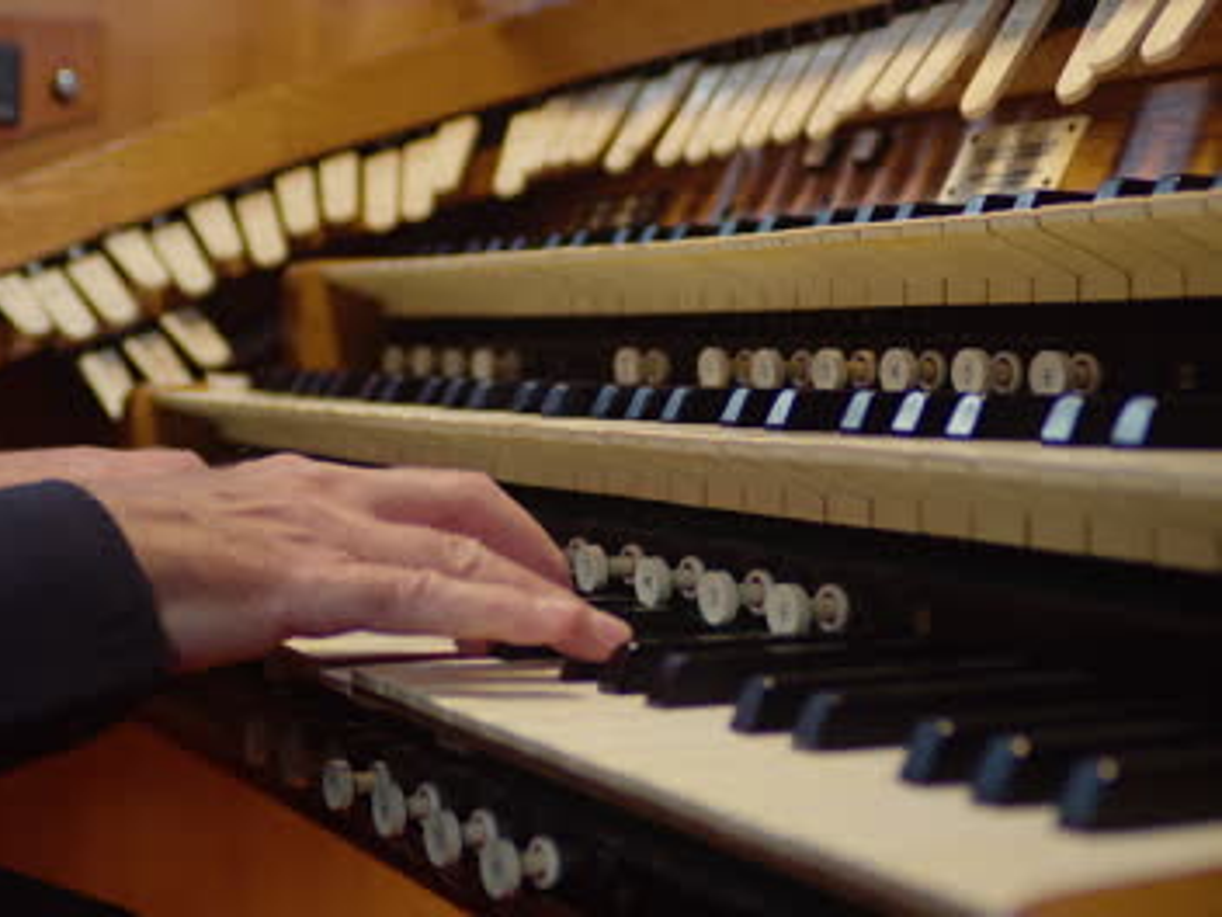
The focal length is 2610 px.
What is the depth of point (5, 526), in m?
0.680
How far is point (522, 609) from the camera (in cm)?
75.3
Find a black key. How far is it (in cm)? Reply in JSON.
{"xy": [918, 699], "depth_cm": 70.7}
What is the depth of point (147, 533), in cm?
70.7
